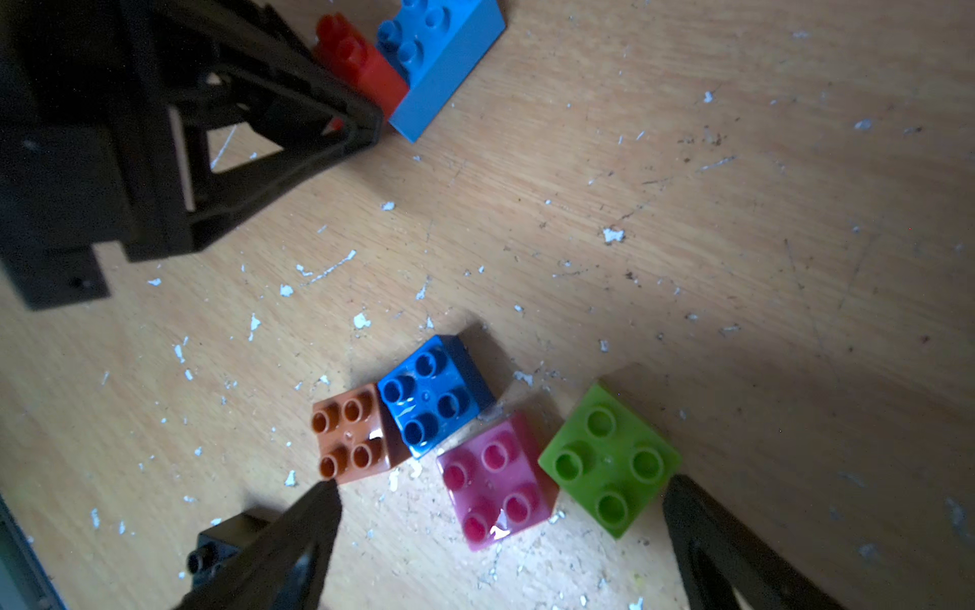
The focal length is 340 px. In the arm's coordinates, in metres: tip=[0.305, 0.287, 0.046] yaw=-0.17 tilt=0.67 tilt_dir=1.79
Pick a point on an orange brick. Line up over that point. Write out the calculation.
Orange brick: at (351, 433)
Spot straight below the gripper: (512, 473)
Gap right in the image: about -0.065 m
Gap up in the image: about 0.007 m
Image right, in the arm's axes = (cos(yaw), sin(yaw)) = (cos(-0.17), sin(-0.17)) = (0.986, -0.169)
Image up, in the arm's axes = (-sin(yaw), cos(yaw)) = (0.169, 0.986)
Move = gap right * image right + gap up * image up = -0.065 * (0.986, -0.169) + 0.007 * (0.169, 0.986) = (-0.063, 0.018) m
Target = tip + move = (0.305, 0.287) + (-0.063, 0.018) = (0.242, 0.305) m
Distance to move = sqrt((-0.063)^2 + 0.018^2) = 0.066 m
Lined up to begin with (within 0.02 m)? 0.066 >= 0.02, so no
